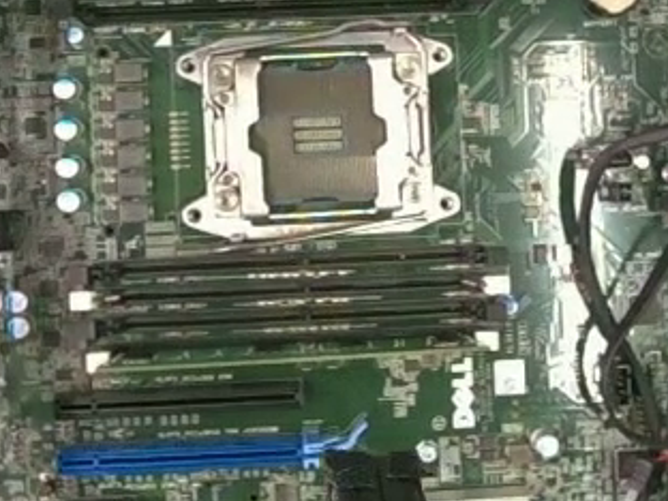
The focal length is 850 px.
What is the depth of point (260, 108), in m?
0.317
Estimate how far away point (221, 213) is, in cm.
31.4
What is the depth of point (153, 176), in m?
0.317
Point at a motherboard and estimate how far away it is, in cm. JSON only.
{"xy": [234, 148], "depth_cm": 31.4}
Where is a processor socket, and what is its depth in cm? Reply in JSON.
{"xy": [315, 116], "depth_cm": 31.8}
